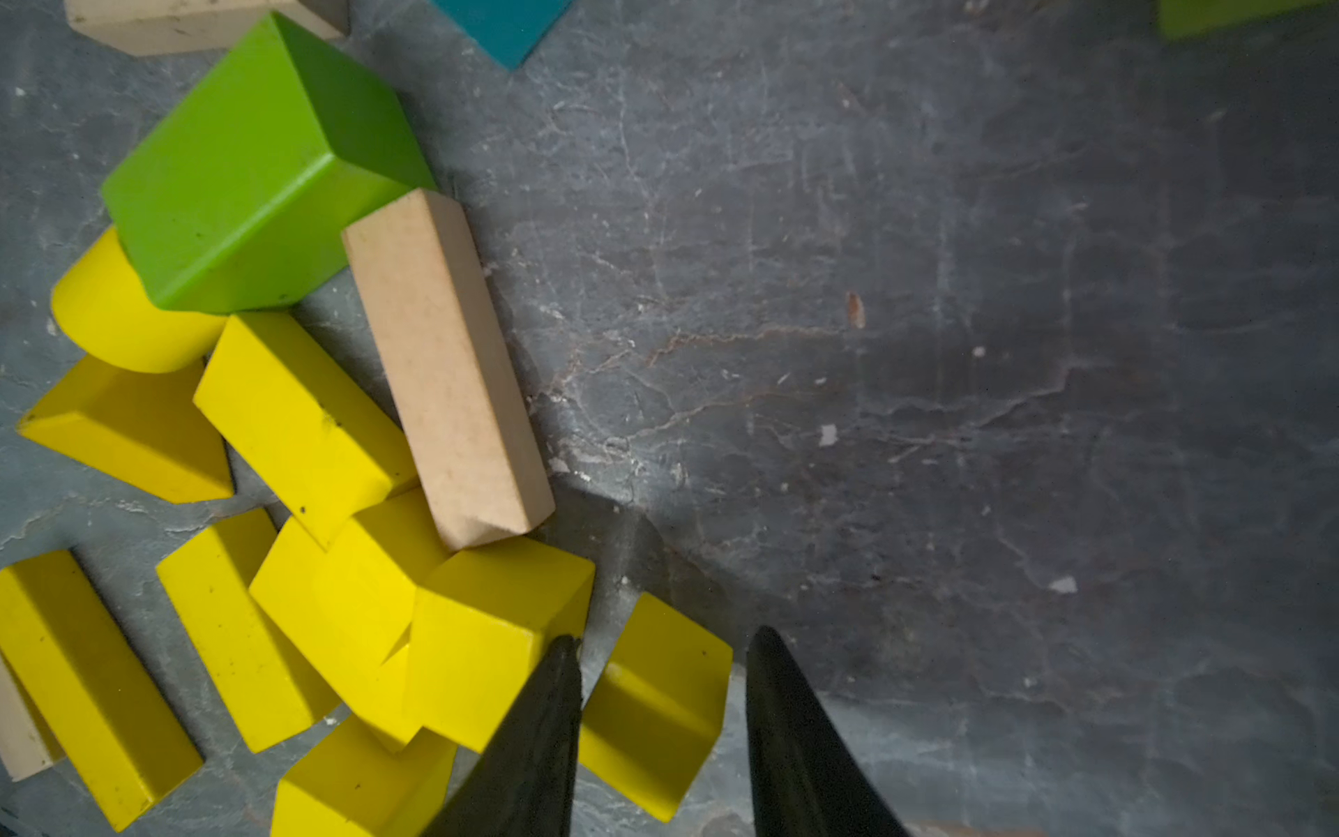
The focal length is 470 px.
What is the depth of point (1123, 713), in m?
0.095
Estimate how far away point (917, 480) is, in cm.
9.9
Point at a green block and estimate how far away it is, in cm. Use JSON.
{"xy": [247, 174], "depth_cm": 9.4}
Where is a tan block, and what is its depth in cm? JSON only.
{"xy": [450, 370], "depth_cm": 10.7}
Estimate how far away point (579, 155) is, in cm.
10.7
